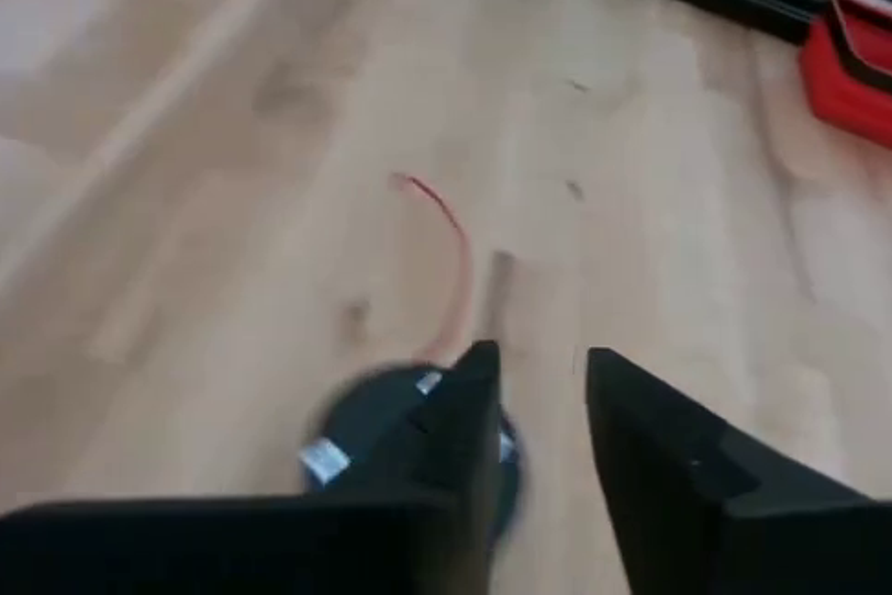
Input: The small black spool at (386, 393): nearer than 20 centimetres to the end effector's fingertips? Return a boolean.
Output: true
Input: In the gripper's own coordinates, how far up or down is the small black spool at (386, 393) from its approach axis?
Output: down: 4.9 centimetres
